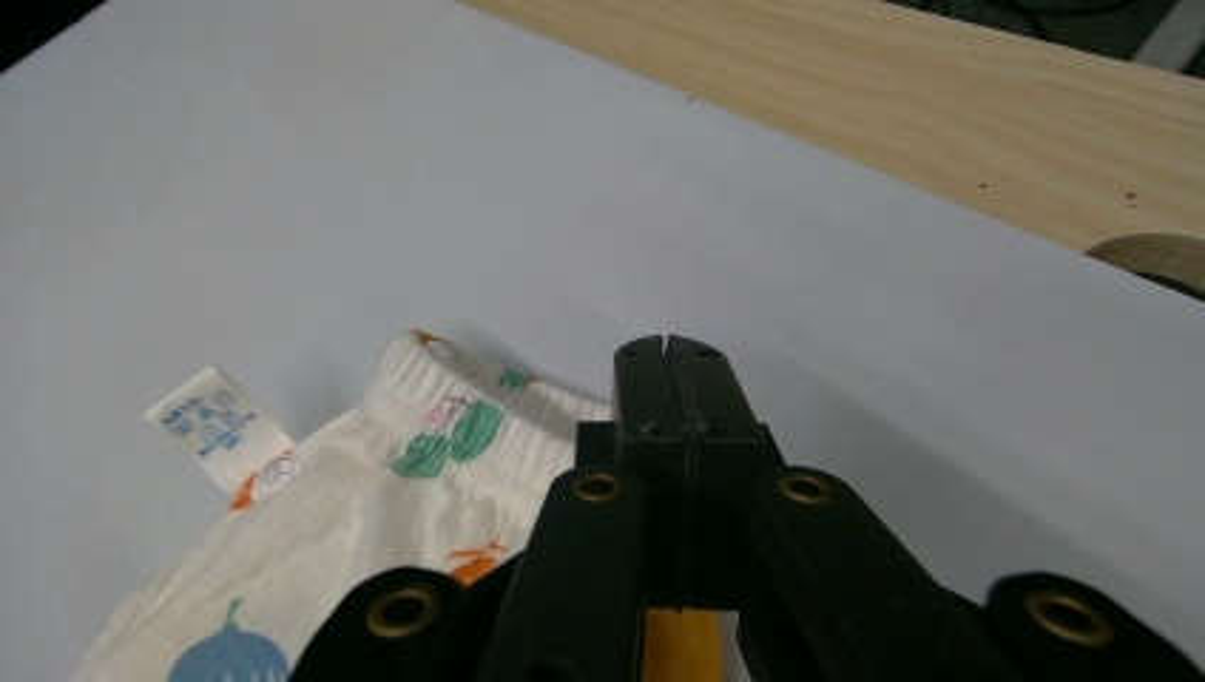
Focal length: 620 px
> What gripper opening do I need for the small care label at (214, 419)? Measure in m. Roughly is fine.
0.02
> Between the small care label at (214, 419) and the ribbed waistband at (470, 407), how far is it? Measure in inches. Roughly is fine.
3
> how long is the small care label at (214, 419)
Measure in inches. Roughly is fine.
1
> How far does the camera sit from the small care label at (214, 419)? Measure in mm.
161
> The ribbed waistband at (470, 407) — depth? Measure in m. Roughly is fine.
0.14
